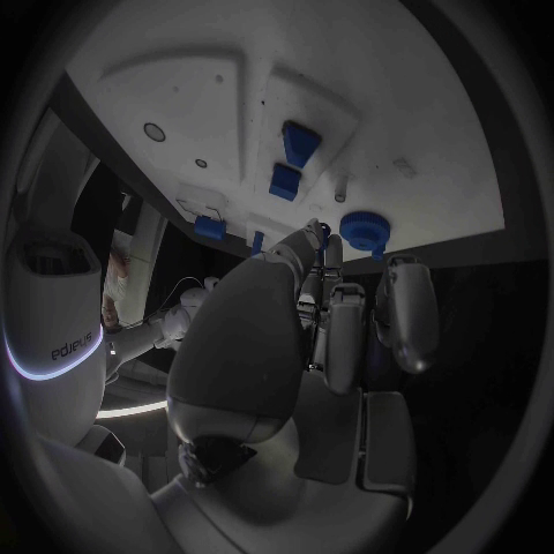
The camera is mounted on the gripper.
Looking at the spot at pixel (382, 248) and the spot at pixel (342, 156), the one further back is the spot at pixel (382, 248).
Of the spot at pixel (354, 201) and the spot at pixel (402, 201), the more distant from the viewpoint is the spot at pixel (354, 201).
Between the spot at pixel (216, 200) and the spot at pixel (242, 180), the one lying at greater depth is the spot at pixel (216, 200).
